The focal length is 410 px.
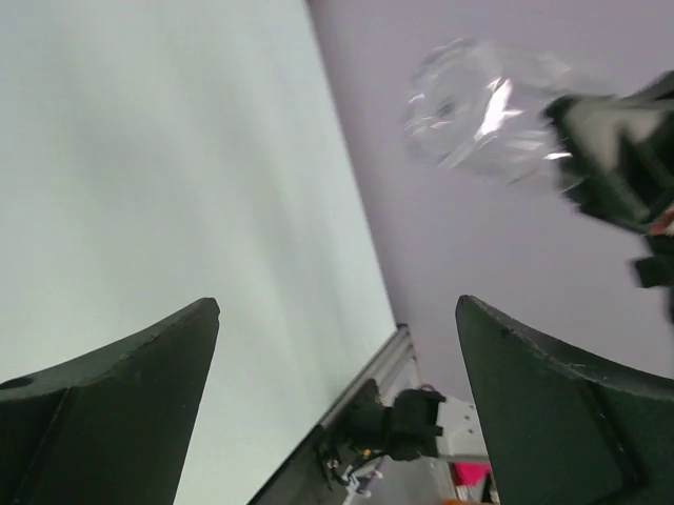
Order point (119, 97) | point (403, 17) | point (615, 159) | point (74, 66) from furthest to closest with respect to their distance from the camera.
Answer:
point (403, 17)
point (119, 97)
point (74, 66)
point (615, 159)

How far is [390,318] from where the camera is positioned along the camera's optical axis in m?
0.85

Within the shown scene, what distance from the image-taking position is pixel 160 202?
414 mm

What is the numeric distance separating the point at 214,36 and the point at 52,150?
29.5cm

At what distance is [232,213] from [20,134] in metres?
0.22

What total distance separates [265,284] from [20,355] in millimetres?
278

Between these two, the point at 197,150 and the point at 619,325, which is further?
the point at 619,325

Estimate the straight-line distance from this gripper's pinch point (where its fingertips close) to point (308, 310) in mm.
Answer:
458

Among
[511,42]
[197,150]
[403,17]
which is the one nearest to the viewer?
[197,150]

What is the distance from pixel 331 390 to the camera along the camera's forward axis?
614mm

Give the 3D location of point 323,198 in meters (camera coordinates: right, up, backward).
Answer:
(-0.029, 0.098, -0.704)

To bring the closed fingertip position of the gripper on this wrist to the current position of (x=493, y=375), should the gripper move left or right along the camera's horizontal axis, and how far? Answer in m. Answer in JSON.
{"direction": "right", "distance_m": 0.044}

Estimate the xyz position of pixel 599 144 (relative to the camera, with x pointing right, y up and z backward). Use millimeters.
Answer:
(142, 61, -223)

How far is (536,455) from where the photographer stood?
0.09 metres

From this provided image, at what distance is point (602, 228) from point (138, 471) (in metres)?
0.77

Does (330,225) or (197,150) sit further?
(330,225)

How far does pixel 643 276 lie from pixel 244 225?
412 mm

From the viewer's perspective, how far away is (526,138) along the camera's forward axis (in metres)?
0.21

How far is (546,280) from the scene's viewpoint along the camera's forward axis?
2.443 feet

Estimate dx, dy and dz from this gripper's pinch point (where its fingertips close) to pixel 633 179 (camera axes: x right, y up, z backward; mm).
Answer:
(171, 62, -86)

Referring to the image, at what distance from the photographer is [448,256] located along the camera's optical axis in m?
0.81

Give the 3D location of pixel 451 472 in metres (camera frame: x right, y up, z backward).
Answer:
(0.254, -0.499, -0.939)

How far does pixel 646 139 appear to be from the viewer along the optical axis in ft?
0.77

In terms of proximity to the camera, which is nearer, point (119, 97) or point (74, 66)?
point (74, 66)

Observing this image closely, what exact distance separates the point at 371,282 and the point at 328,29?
1.681 ft

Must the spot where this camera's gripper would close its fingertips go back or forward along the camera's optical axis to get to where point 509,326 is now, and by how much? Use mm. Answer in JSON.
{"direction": "back", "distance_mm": 41}

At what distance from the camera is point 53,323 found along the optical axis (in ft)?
1.01
